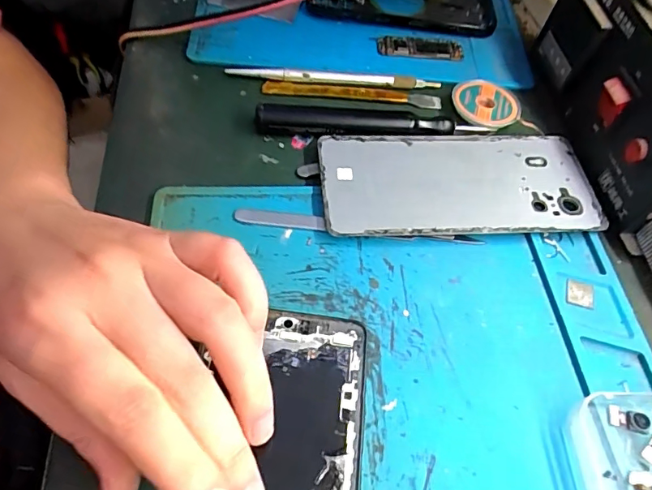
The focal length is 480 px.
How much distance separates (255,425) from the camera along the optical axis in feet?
0.579

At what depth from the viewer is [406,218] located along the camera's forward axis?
26.0 cm

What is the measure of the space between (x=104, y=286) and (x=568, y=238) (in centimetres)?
23.9

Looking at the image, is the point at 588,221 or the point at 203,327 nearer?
the point at 203,327

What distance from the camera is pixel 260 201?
271 millimetres

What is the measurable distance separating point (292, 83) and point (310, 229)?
11.9 centimetres

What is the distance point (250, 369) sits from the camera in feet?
0.566

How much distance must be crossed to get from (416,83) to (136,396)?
0.894ft

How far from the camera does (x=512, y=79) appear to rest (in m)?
0.344

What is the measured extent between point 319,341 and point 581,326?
13.5cm

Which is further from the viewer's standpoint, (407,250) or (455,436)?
(407,250)

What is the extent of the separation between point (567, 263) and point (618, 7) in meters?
0.141

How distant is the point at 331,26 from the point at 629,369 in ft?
0.968

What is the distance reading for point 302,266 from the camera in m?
0.251

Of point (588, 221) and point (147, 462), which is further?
point (588, 221)

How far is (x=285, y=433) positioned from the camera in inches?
7.99

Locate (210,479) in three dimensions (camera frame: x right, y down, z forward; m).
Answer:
(-0.037, 0.075, 0.153)

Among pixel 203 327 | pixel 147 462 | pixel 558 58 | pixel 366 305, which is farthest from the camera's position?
pixel 558 58

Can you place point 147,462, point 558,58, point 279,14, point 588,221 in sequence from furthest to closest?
point 279,14 > point 558,58 > point 588,221 > point 147,462

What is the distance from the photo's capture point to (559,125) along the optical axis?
31.6 centimetres

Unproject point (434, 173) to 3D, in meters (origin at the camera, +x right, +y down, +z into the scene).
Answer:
(0.063, -0.042, 0.278)

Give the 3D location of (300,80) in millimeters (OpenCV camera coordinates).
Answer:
(-17, -111, 326)

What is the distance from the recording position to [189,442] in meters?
0.152
